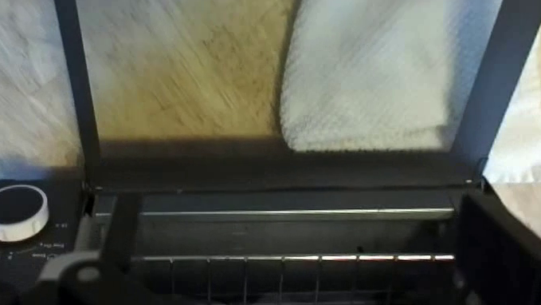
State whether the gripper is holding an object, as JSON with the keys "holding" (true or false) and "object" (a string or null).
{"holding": false, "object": null}
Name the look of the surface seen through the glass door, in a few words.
A brownish, streaky surface
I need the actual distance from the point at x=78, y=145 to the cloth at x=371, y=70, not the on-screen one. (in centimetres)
21.2 cm
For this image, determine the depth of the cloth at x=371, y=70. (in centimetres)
39.3 cm or so.
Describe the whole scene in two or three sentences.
A dark toaster oven is seen from above with its glass door open, showing a wire rack inside and a control knob at the left. A white textured cloth and a brownish surface are visible through the glass. Dark gripper fingers reach in from the bottom of the view.
